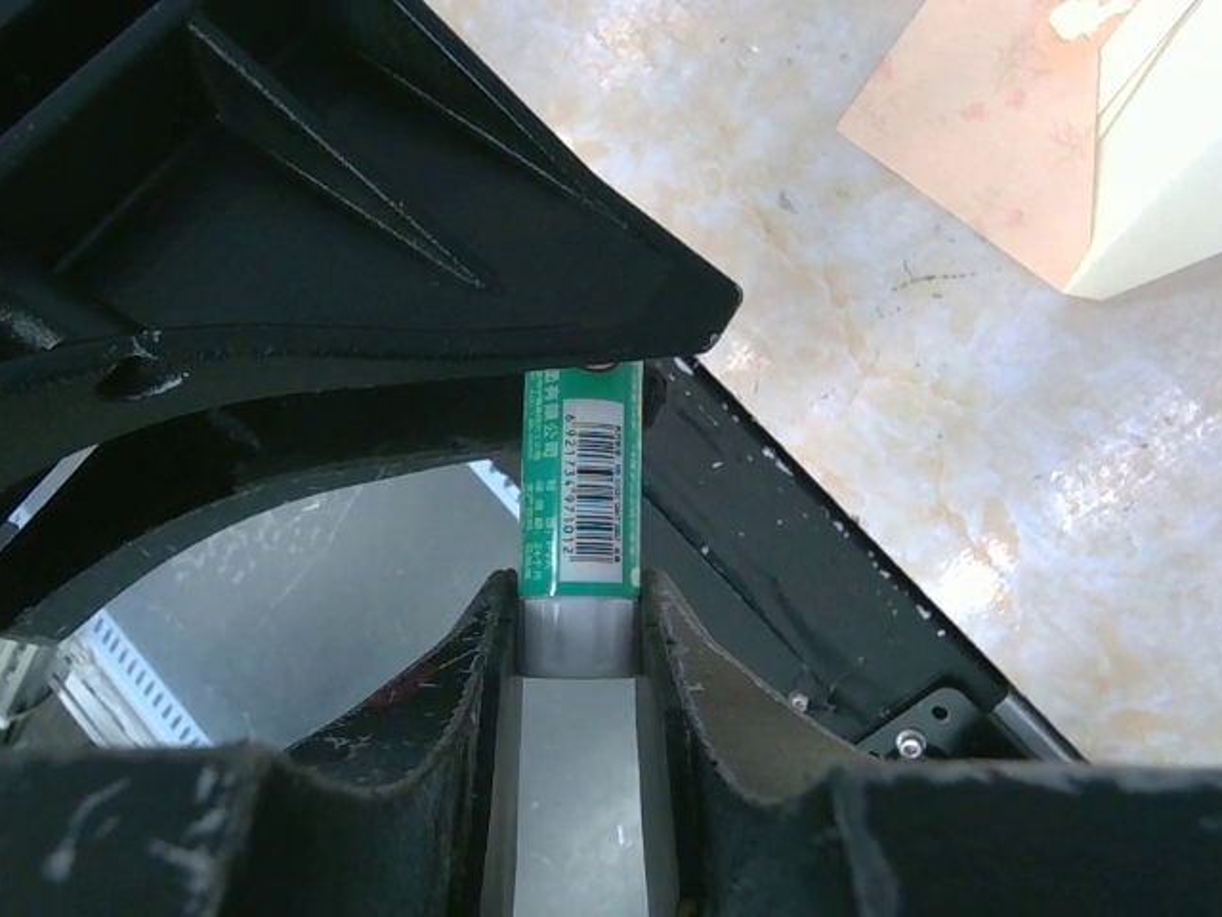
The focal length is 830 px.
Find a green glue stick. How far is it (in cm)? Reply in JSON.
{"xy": [581, 402], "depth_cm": 12.7}
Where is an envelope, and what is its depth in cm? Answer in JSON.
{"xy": [1127, 132], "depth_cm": 29.9}
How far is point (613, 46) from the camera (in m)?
0.371
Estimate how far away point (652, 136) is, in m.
0.373
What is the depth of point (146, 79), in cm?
9.5
